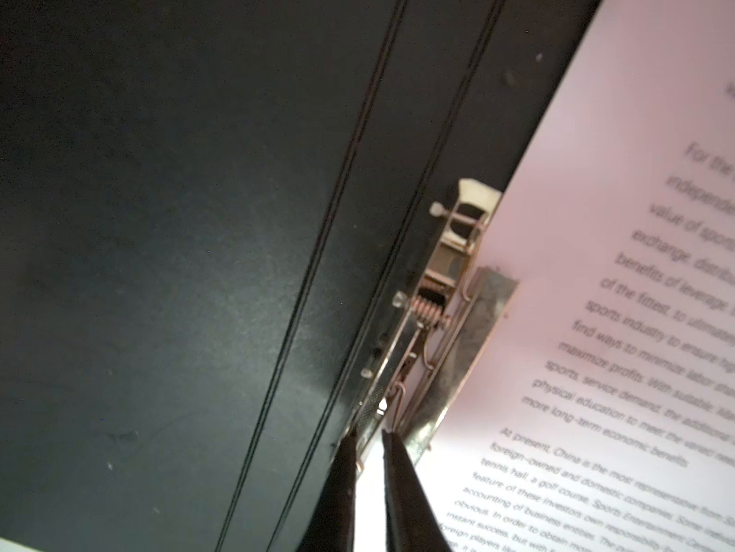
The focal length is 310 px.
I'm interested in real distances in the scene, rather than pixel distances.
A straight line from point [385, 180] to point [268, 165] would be 31 mm long.
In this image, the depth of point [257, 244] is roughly 87 mm.
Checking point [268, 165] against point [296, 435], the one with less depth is point [268, 165].
